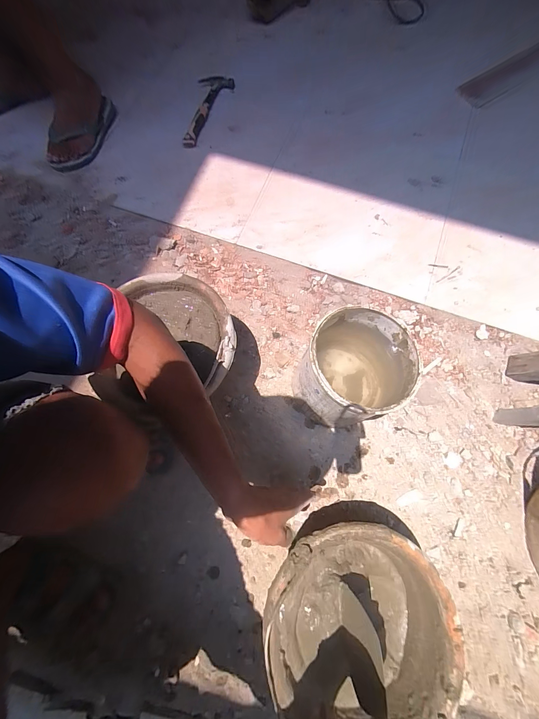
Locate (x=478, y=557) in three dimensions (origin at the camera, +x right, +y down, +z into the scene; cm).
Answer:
(38.2, 36.3, 53.8)

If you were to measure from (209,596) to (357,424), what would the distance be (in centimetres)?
41.6

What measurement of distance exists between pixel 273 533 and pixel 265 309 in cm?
48.6

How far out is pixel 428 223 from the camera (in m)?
0.761

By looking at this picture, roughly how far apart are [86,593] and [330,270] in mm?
803

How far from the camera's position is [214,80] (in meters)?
0.831

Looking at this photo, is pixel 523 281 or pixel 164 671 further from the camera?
pixel 523 281

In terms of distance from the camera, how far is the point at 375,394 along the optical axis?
1.905 ft

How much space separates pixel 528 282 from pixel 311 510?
0.738 m

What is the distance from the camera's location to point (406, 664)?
41.6 centimetres

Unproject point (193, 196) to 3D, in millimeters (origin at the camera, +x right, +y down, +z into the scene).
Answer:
(-203, -436, 790)

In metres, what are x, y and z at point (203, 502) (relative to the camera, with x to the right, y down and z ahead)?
(-0.125, 0.272, 0.560)

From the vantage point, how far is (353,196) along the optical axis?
78.4 centimetres

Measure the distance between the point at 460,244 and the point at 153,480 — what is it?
890 millimetres

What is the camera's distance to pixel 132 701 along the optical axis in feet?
1.560

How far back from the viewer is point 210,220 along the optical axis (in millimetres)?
763

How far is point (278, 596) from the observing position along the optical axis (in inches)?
15.26

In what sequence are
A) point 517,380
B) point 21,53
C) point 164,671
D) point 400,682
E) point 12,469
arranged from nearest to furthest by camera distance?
point 12,469 → point 400,682 → point 164,671 → point 517,380 → point 21,53

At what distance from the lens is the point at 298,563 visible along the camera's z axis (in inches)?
15.63

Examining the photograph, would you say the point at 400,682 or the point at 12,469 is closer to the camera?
the point at 12,469

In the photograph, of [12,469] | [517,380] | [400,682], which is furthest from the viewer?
[517,380]

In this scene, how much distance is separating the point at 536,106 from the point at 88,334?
1.286 m

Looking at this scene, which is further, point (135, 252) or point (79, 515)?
point (135, 252)
